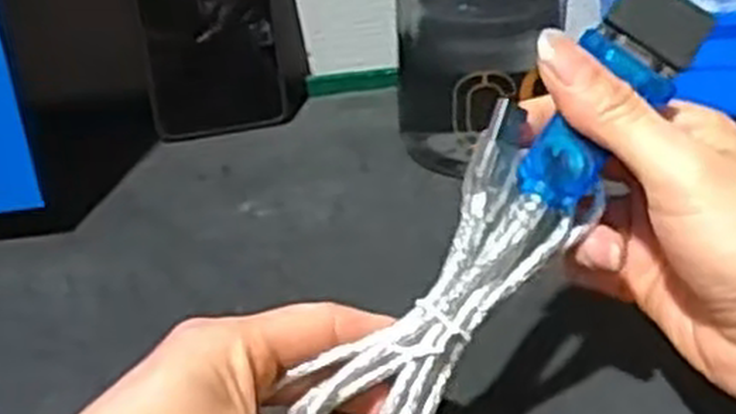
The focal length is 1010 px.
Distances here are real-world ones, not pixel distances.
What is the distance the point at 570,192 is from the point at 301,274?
0.19 metres

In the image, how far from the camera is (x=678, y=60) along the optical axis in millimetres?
331

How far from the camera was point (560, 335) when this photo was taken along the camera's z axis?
1.406ft

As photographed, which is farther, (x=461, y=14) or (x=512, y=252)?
(x=461, y=14)

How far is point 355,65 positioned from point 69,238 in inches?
8.69

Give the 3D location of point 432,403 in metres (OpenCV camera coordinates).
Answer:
(0.021, 0.063, 0.323)

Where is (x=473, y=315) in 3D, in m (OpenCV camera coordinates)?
(0.034, 0.035, 0.322)

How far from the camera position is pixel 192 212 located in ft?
1.70

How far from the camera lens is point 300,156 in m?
0.57

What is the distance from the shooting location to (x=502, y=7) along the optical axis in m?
0.51

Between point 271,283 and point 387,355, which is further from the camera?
point 271,283

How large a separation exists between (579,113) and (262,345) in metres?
0.12

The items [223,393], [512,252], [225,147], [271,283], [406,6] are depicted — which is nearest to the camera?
[223,393]

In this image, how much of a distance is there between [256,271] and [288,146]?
127mm

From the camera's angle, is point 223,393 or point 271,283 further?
point 271,283

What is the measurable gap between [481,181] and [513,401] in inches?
4.59

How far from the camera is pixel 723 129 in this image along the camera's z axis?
0.33m

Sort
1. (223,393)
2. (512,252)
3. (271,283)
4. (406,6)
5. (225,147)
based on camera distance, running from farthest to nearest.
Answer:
(225,147) > (406,6) > (271,283) > (512,252) > (223,393)

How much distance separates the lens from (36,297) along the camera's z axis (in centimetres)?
46.8

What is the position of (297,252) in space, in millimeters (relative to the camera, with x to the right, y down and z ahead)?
(-34, 22, 491)

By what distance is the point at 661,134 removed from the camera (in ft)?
0.98

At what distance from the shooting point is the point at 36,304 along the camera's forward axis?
0.46 m
